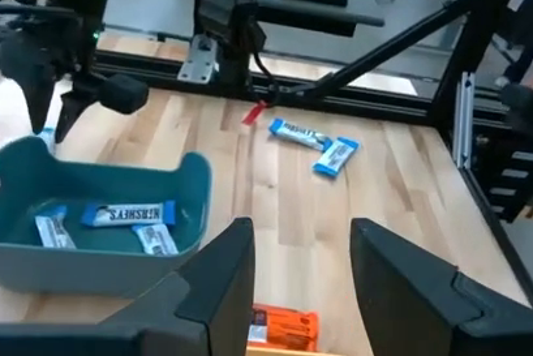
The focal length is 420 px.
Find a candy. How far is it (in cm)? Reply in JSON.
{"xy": [124, 214], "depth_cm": 44.4}
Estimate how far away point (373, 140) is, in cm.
66.1
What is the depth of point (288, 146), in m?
0.611
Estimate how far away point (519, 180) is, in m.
0.765
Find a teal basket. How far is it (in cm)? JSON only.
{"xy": [107, 267], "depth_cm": 33.9}
